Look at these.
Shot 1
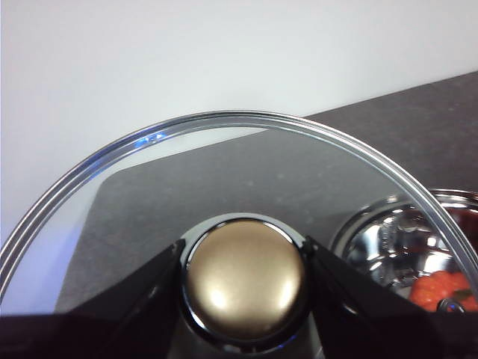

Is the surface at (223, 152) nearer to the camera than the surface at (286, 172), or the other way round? surface at (286, 172)
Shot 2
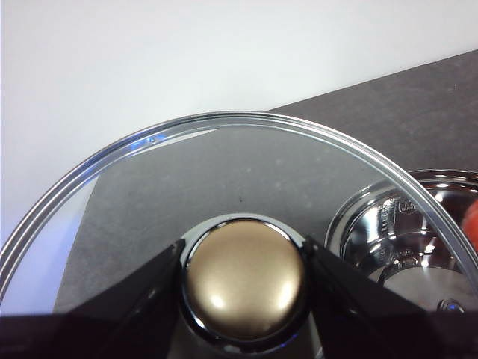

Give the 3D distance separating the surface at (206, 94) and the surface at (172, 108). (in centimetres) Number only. 8.8
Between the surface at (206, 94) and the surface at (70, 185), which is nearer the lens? surface at (70, 185)
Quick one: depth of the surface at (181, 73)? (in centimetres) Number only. 75.7
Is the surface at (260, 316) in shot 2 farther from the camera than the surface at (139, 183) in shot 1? No
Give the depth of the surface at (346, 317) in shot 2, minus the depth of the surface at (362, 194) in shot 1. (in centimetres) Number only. -53.8
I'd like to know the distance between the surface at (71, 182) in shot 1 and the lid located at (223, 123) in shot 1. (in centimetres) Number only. 8.0
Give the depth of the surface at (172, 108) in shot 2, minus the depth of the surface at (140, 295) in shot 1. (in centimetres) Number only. 71.6
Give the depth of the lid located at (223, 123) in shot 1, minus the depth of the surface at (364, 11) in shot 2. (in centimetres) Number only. -55.2
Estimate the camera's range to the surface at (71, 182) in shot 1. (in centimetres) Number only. 15.6
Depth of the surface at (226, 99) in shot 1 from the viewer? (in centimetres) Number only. 79.7
